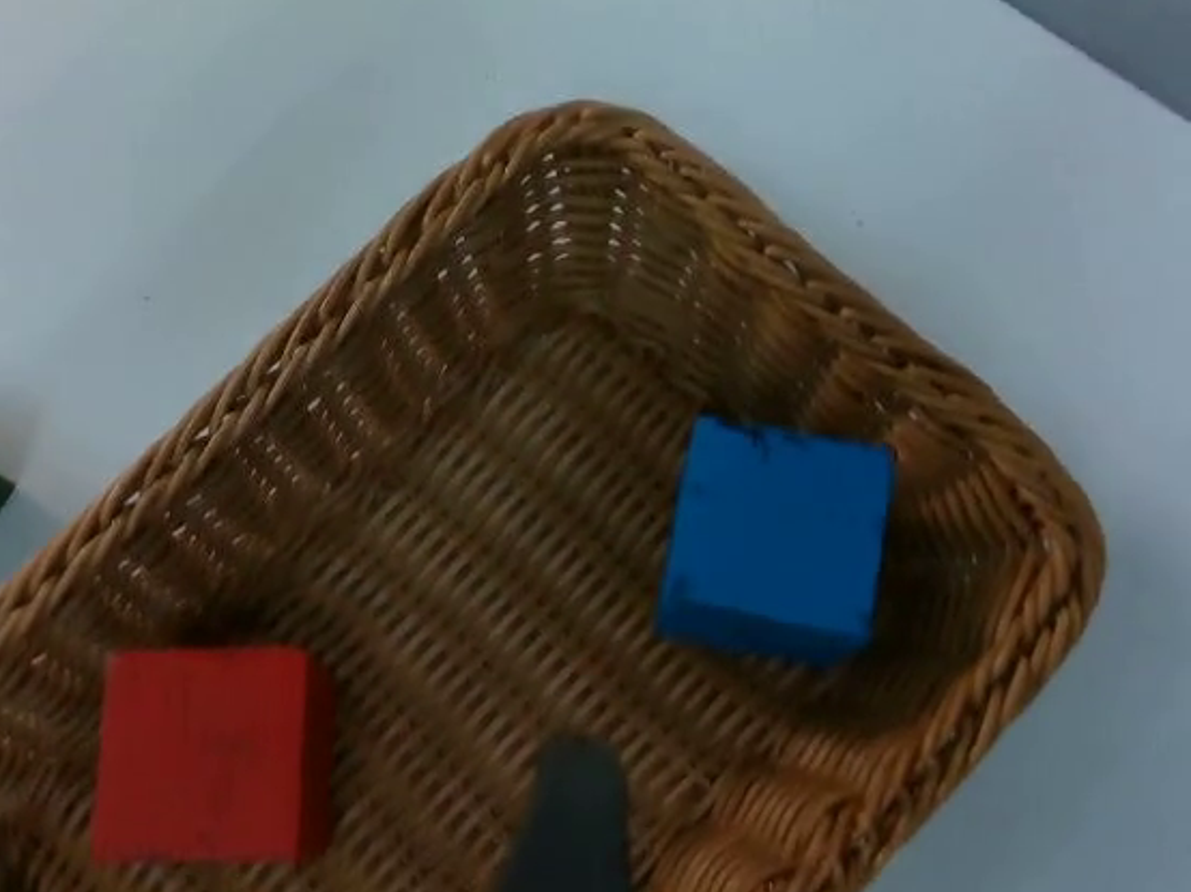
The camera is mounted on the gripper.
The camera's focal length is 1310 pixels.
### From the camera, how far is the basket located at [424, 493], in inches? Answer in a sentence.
The z-distance from the camera to the basket located at [424, 493] is 15.1 inches.

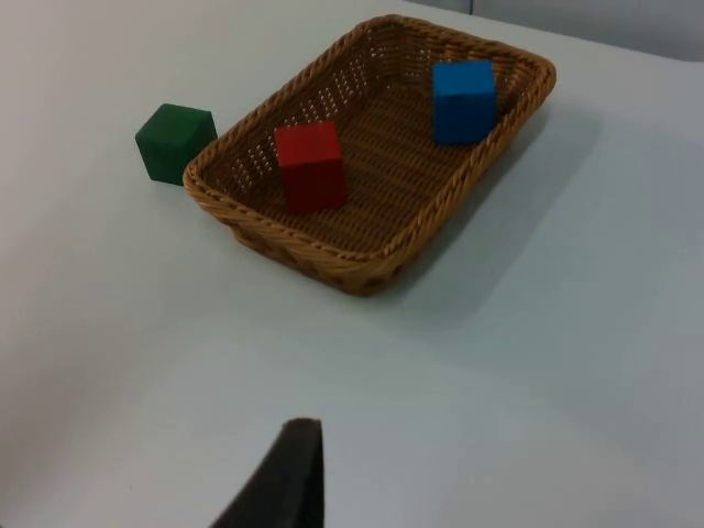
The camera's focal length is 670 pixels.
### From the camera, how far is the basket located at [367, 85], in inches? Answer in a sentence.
The z-distance from the camera to the basket located at [367, 85] is 25.5 inches.

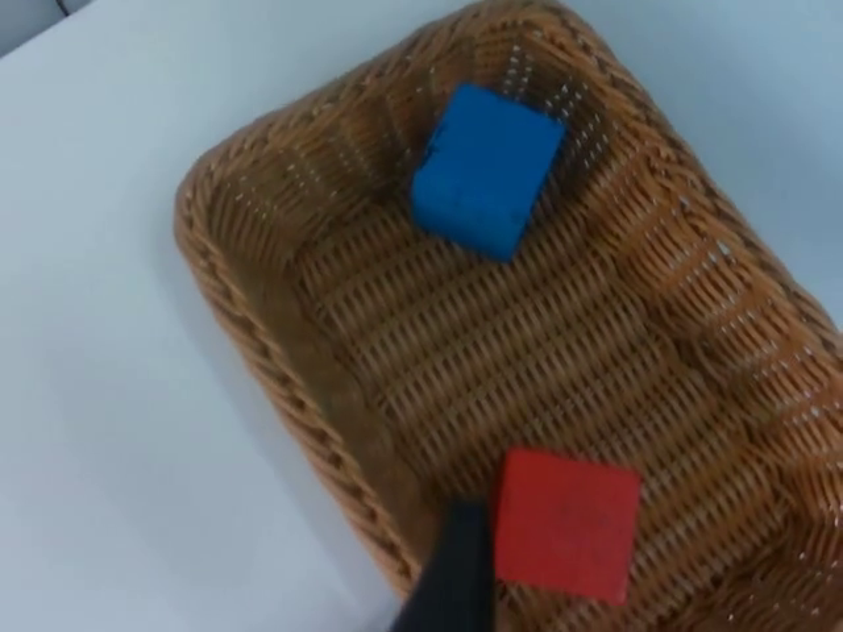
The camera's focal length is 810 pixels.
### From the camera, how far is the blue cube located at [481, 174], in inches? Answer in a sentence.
The z-distance from the camera to the blue cube located at [481, 174] is 13.0 inches.

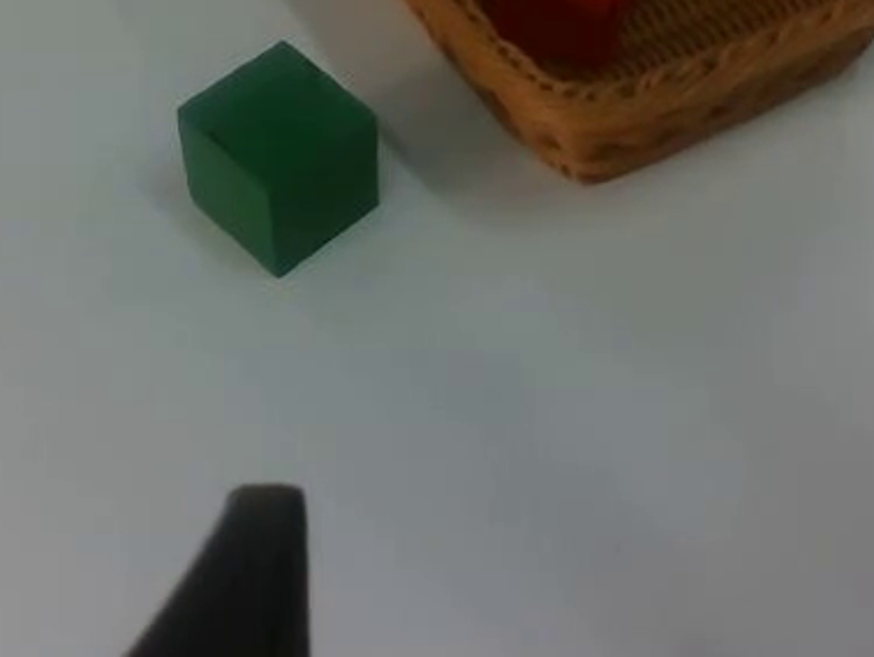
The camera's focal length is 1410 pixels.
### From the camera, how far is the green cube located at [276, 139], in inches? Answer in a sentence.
The z-distance from the camera to the green cube located at [276, 139] is 18.5 inches.

